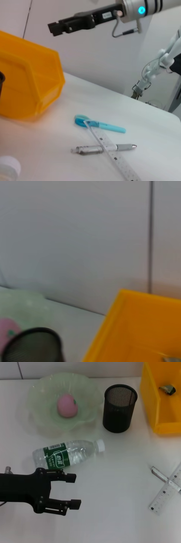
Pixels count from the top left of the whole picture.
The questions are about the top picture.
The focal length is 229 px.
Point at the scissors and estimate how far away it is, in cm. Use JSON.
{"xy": [98, 124], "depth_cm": 50.3}
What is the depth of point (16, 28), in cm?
73.8
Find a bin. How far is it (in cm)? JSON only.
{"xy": [24, 86], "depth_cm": 38.9}
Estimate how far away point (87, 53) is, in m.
0.809
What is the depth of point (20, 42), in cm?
48.0
